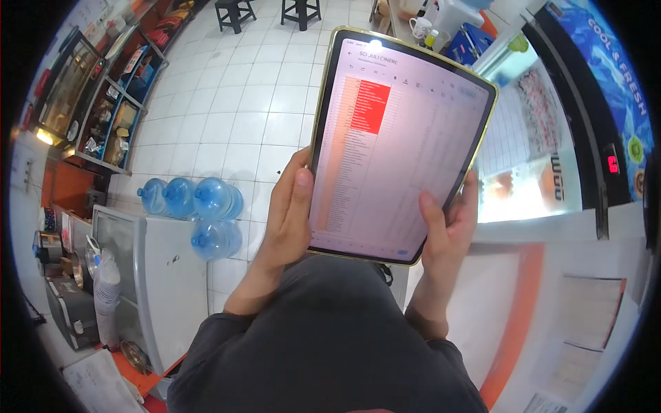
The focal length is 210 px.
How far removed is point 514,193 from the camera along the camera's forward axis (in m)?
0.391

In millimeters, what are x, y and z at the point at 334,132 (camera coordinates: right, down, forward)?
(-1, -63, 185)

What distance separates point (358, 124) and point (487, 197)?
494 mm

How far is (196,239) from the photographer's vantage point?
3.299 ft

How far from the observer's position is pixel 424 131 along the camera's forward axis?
17.9 centimetres

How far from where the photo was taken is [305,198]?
0.207 m

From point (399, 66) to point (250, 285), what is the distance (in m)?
0.332

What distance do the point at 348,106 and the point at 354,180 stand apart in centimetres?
7.5

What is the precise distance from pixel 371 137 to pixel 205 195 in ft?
4.054

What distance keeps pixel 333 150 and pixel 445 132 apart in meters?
0.111

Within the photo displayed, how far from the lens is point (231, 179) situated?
61.43 inches

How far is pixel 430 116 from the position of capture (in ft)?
0.558

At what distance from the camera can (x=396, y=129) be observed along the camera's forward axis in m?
0.180

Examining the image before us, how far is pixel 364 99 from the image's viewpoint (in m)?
0.167

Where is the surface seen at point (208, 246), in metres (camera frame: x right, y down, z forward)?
(-0.777, 0.276, 1.105)

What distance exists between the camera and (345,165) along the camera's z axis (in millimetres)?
204

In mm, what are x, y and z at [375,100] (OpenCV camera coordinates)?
(35, -87, 167)
